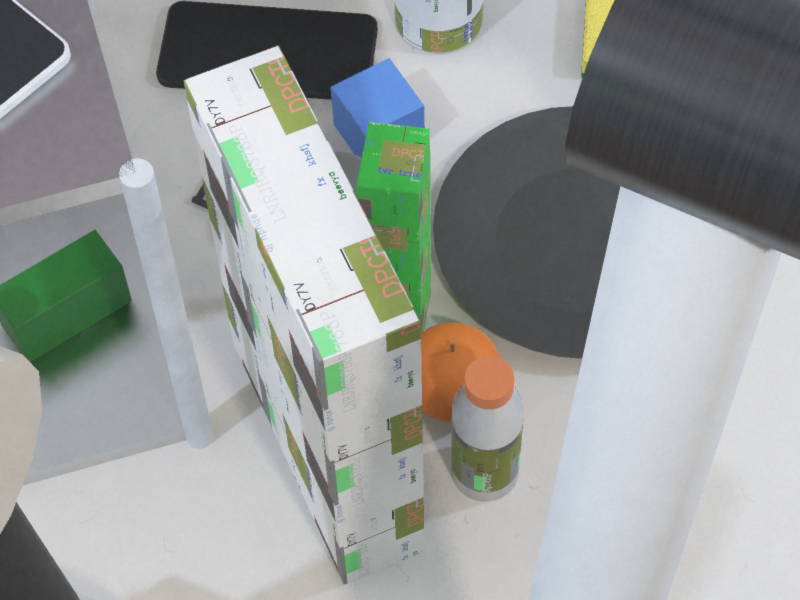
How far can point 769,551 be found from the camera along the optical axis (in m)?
1.305

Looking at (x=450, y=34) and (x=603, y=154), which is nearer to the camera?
(x=603, y=154)

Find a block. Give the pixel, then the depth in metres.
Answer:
[374, 103], 1.423 metres

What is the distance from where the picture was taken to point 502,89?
148.6 centimetres

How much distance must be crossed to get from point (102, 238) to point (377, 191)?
28.0 centimetres

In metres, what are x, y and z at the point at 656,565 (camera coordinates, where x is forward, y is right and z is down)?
(0.816, 0.104, 0.107)

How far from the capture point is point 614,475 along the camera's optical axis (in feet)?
2.509

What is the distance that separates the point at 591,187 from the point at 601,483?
684 mm

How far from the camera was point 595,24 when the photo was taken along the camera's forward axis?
1482 mm

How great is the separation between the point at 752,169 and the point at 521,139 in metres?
0.846

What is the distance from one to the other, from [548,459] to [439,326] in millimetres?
115

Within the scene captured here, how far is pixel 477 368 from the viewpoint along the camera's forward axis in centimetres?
122.2

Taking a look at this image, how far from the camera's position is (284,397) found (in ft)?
4.009

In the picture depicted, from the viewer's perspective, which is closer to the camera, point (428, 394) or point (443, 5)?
point (428, 394)

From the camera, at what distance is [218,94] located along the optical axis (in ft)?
3.634

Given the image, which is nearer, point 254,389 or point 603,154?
point 603,154

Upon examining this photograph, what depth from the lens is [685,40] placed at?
606mm

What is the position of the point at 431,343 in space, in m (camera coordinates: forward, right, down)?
(1.317, 0.021, 0.028)
